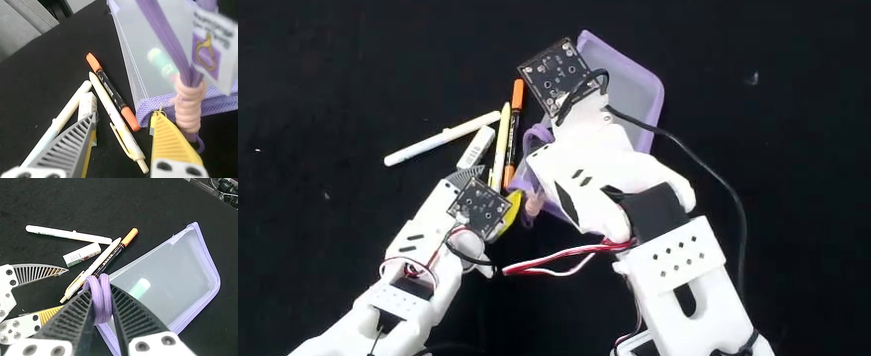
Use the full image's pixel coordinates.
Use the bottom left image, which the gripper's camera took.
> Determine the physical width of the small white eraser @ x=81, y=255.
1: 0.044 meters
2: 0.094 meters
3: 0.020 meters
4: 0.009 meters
3
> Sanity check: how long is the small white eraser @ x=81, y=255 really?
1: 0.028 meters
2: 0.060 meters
2
